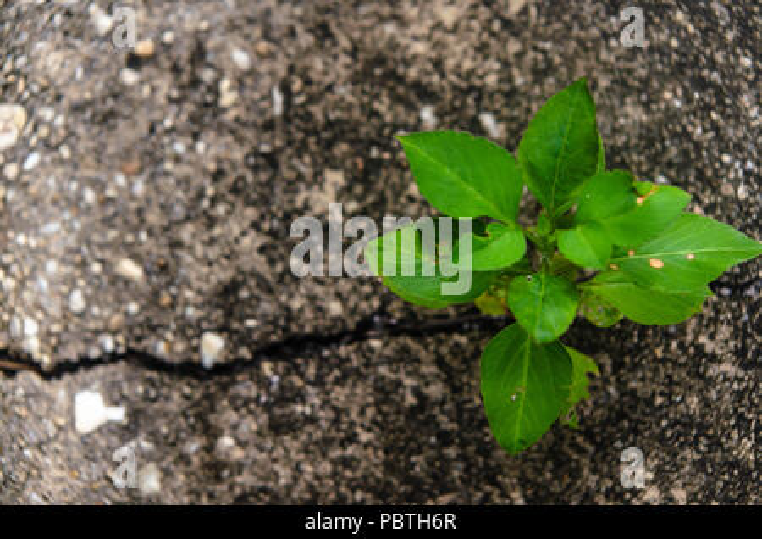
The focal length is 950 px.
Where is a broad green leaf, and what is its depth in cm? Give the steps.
Position in the image: (561, 146)
Edge pixels: (544, 205), (581, 78)
Apparent size = sqrt((581 - 544)^2 + (205 - 78)^2) = 132 px
Actual size: about 3.4 cm
Depth = focal length * actual size / apparent size = 950 * 3.4 / 132 = 24.5 cm
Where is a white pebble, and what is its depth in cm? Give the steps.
Position in the image: (93, 412)
Edge pixels: (75, 409), (126, 416)
Apparent size = sqrt((126 - 75)^2 + (416 - 409)^2) = 51 px
Actual size: about 1.6 cm
Depth = focal length * actual size / apparent size = 950 * 1.6 / 51 = 29.8 cm
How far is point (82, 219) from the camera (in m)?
0.297
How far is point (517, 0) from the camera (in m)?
0.304
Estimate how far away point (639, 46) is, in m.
0.308
